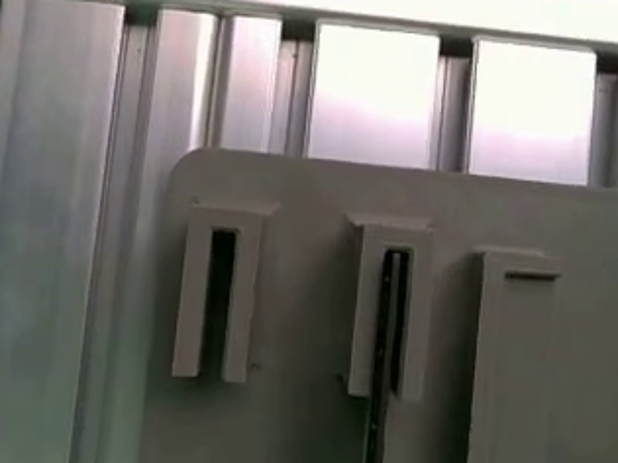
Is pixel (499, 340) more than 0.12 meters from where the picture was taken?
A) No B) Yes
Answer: B
